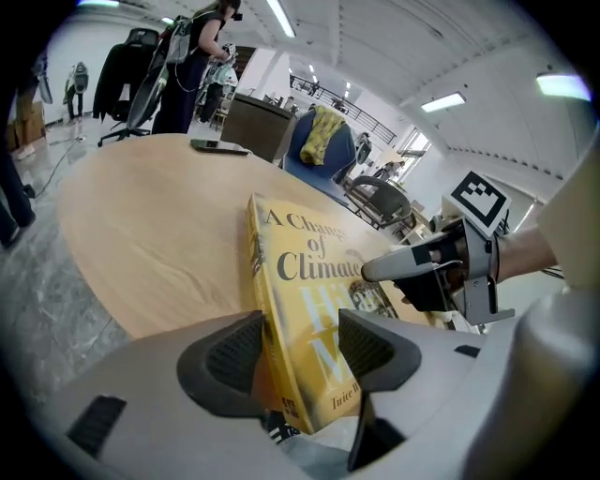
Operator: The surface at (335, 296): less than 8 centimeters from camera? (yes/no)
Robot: no
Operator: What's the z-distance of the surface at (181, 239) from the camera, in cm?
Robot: 11.8 centimeters
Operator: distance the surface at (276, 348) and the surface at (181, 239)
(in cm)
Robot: 13.3 centimeters
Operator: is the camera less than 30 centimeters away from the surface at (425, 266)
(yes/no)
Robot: yes
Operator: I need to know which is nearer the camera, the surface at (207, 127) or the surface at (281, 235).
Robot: the surface at (281, 235)
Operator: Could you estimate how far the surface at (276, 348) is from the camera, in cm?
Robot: 7.8 centimeters
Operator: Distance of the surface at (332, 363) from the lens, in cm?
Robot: 8.5 centimeters
